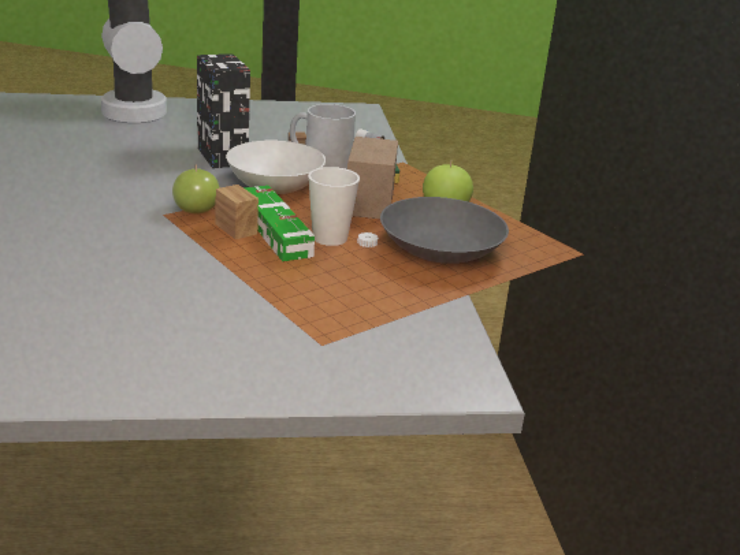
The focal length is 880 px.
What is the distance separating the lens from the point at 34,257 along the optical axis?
3.783 feet

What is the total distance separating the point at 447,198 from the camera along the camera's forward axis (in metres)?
1.328

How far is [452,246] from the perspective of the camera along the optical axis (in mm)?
1271

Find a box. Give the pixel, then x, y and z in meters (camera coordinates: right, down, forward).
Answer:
(222, 105), at (-0.242, -0.281, 1.424)

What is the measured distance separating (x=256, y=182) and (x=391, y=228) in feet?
0.776

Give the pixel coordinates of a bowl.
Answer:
(443,228)

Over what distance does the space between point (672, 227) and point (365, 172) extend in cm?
47.5

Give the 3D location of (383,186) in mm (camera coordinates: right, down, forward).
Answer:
(20, -137, 1317)

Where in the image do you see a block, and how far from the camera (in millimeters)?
[237,211], 1224 millimeters

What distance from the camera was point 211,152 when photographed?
1.460 m

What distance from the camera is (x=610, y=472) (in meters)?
1.582

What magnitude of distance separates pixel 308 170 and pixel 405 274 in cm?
33.9

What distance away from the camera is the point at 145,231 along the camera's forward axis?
4.085 ft

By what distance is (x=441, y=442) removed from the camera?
2073 mm

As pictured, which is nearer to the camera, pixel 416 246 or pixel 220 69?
pixel 416 246

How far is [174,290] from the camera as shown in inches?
43.63

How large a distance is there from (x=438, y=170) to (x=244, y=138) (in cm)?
34.3

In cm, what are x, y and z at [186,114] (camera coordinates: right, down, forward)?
(-36.0, -32.1, 170.6)
